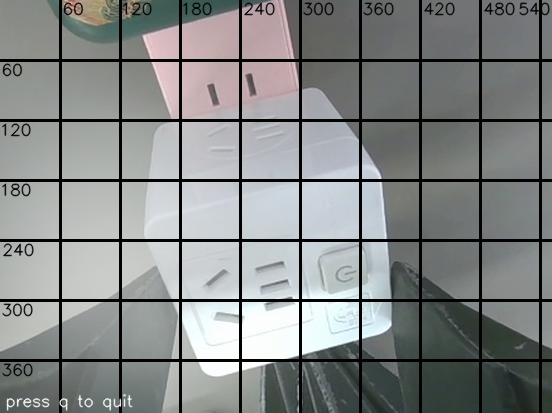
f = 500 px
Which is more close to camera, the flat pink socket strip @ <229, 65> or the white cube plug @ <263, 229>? In this photo, of the flat pink socket strip @ <229, 65> and the white cube plug @ <263, 229>, the one closer to the camera is the white cube plug.
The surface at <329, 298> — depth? The estimated depth of the surface at <329, 298> from the camera is 0.138 metres.
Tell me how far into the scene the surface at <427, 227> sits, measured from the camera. The surface at <427, 227> appears at a camera distance of 0.245 metres.
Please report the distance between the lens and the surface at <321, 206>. From the look of it, the surface at <321, 206> is 0.123 metres from the camera.
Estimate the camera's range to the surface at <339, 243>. Measured from the camera, the surface at <339, 243> is 0.129 metres away.
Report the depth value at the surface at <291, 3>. In camera coordinates, the surface at <291, 3> has a depth of 0.179 metres.
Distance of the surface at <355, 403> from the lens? Looking through the camera, the surface at <355, 403> is about 0.173 metres away.
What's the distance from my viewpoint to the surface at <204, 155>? Relative to the camera, the surface at <204, 155> sits at a depth of 0.138 metres.
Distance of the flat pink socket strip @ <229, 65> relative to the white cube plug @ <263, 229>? A straight line from the white cube plug @ <263, 229> to the flat pink socket strip @ <229, 65> would be 0.064 metres long.
